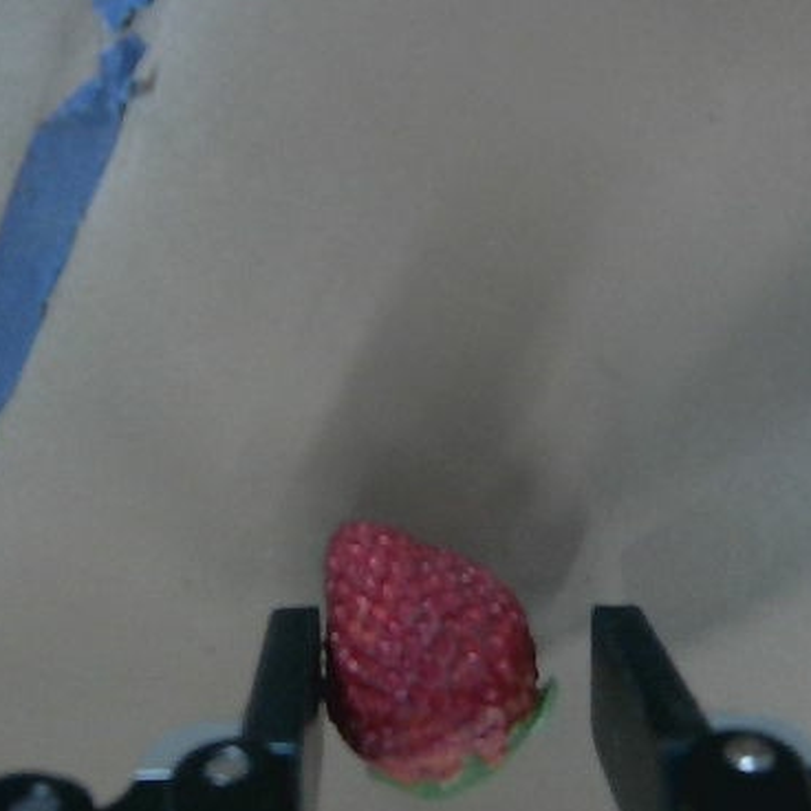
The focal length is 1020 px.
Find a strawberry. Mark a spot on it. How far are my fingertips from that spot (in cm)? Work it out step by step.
Where the fingertips would meet: at (455, 669), depth ~ 16.0 cm
Strawberry: at (430, 651), depth ~ 13.2 cm
Forward = object depth - fingertip depth = 13.2 - 16.0 = -2.8 cm
Right of the fingertips ~ -0.5 cm
Down from the fingertips ~ -1.3 cm
Distance = sqrt(forward**2 + right**2 + down**2) = sqrt((-2.8)**2 + (-0.5)**2 + (-1.3)**2) = 3.1 cm
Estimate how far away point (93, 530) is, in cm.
15.5
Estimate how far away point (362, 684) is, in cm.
13.2
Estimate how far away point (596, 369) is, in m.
0.140
